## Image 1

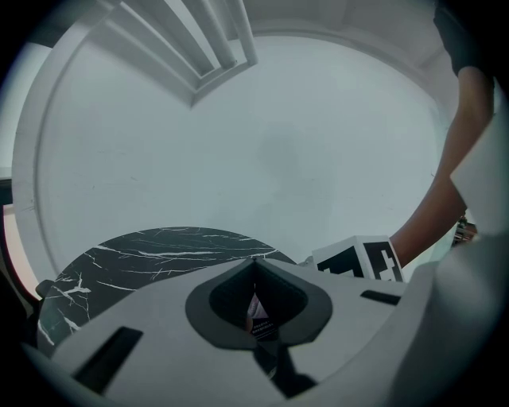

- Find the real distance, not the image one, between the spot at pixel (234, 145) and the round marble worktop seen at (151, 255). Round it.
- about 0.76 m
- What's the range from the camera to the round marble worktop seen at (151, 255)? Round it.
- about 0.31 m
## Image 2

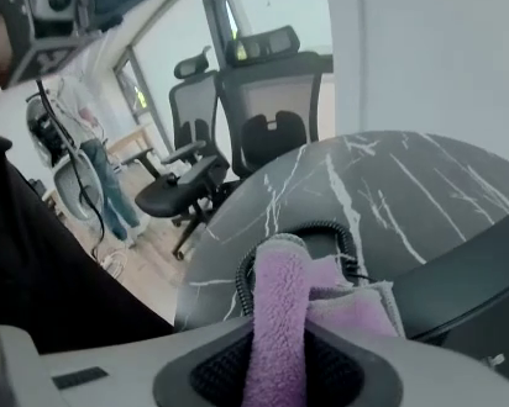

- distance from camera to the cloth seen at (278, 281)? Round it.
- about 0.09 m
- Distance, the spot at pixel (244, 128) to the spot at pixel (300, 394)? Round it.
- about 1.00 m
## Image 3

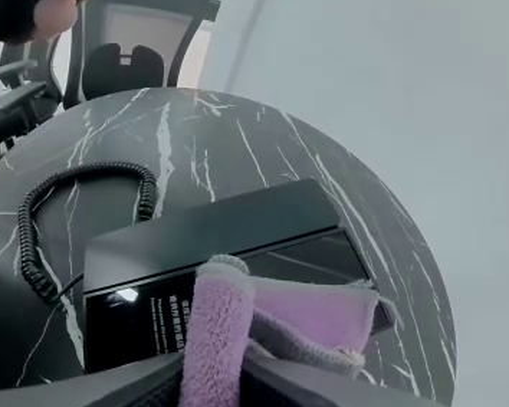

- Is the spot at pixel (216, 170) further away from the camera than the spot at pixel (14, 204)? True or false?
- true
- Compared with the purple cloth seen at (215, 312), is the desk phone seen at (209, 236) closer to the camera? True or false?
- false
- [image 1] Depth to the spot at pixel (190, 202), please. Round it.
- about 0.88 m
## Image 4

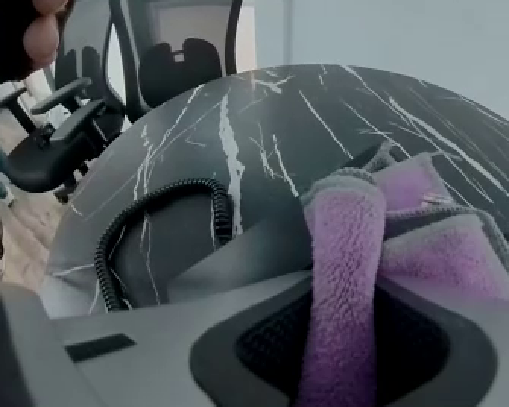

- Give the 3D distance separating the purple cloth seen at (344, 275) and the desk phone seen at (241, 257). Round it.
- about 0.08 m
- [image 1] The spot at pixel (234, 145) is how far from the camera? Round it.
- about 0.77 m
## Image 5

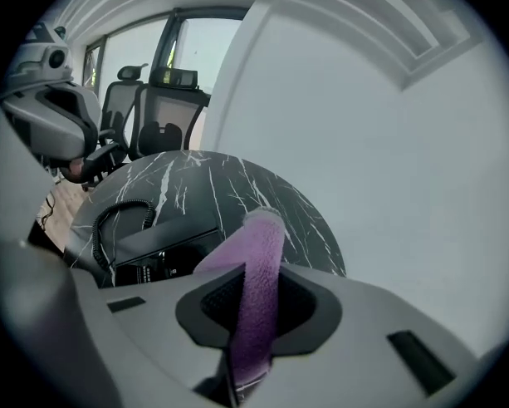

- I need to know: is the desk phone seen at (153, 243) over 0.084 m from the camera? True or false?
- true
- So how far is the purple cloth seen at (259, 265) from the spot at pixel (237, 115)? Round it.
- about 0.87 m
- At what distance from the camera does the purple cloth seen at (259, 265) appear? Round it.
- about 0.09 m
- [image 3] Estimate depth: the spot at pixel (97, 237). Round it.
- about 0.14 m
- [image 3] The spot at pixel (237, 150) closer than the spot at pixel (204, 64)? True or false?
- true
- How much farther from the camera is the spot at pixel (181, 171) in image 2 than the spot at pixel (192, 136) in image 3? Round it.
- 0.79 m
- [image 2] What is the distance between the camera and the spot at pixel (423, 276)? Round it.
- about 0.10 m
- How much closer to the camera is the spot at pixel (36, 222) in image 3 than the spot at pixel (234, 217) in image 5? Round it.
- 0.18 m
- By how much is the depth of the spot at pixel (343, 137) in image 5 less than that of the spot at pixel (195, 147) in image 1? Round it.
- 0.26 m
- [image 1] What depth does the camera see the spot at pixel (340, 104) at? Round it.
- about 0.58 m
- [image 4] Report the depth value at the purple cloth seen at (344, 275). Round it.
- about 0.09 m
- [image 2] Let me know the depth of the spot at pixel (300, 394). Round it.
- about 0.06 m
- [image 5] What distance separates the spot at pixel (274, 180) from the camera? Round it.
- about 0.58 m
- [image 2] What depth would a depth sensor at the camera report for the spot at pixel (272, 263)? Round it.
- about 0.10 m
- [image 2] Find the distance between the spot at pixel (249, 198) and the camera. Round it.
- about 0.34 m
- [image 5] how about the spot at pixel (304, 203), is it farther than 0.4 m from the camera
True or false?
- true
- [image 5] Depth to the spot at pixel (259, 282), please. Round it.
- about 0.08 m
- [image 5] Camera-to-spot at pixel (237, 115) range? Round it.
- about 0.70 m
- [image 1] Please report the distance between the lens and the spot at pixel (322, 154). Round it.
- about 0.65 m
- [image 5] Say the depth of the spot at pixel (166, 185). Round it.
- about 0.32 m
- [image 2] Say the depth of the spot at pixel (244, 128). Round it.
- about 0.94 m
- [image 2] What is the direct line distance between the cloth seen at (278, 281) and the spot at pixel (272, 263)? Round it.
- about 0.01 m
